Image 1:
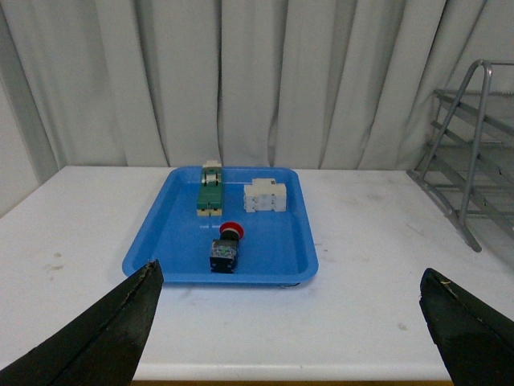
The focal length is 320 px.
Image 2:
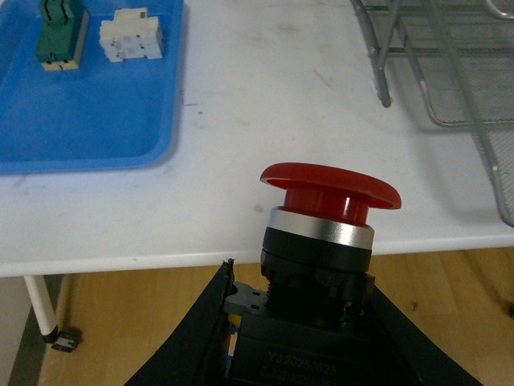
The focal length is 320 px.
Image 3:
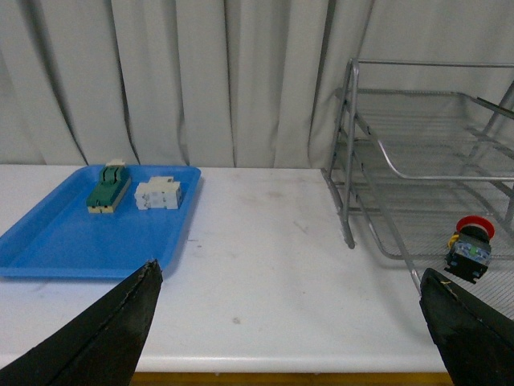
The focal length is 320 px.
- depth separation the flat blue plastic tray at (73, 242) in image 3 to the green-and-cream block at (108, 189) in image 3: 9.1 cm
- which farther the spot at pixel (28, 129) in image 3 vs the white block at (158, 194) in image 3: the spot at pixel (28, 129) in image 3
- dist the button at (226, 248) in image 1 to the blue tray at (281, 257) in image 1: 9.1 cm
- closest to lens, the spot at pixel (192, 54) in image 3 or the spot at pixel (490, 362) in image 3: the spot at pixel (490, 362) in image 3
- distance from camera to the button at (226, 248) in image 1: 46.2 cm
